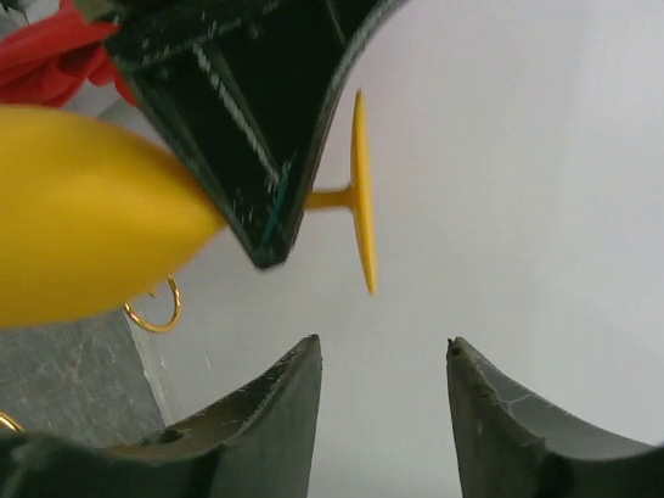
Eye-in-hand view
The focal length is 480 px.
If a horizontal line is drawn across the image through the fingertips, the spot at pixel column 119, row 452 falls below it.
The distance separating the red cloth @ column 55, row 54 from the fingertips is 355 millimetres.
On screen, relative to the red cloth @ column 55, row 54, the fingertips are lower.
